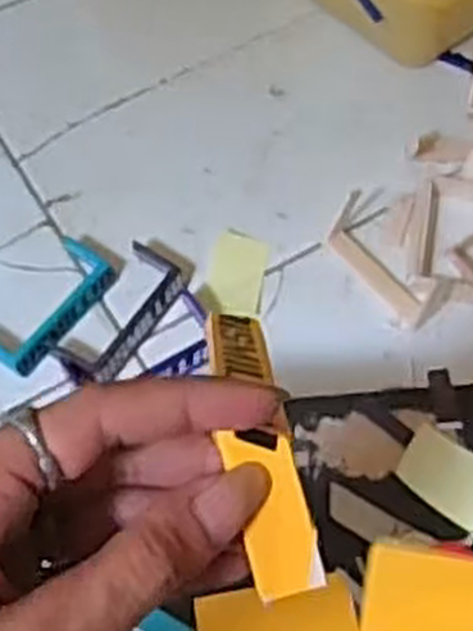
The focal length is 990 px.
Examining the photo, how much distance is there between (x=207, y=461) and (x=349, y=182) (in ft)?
1.807

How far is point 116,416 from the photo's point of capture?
26.1 centimetres

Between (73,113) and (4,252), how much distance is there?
0.492 ft

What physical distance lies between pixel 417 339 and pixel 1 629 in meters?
0.533

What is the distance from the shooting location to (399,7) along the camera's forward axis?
820 mm

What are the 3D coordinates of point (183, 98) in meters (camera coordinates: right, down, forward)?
(-0.047, -0.193, 0.870)

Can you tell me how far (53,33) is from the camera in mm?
913

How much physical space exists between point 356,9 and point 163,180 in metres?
0.229

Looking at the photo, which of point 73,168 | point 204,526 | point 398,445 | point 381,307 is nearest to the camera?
point 204,526

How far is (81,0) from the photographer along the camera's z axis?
0.934m

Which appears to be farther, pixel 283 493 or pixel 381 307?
pixel 381 307

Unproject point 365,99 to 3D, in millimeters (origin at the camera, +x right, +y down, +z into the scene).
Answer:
(113, -188, 849)

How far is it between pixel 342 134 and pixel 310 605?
1.437 ft

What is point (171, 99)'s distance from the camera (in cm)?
86.9

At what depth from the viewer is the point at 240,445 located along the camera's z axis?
27.8 cm

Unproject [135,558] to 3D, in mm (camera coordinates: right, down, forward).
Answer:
(-24, 58, 256)

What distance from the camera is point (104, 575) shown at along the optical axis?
252 millimetres

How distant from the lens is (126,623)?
250 millimetres

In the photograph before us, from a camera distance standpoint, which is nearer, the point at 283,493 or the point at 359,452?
the point at 283,493

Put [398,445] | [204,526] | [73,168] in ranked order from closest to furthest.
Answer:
[204,526]
[398,445]
[73,168]

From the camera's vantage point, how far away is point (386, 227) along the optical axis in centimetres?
79.1

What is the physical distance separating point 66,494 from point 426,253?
0.537 meters

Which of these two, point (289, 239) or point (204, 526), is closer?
point (204, 526)
